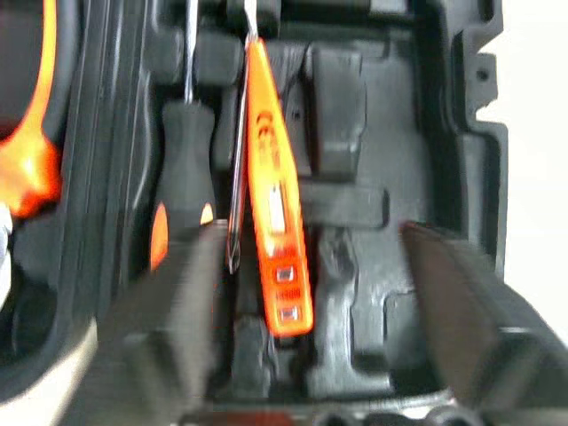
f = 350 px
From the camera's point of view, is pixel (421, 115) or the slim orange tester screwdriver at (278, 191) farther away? pixel (421, 115)
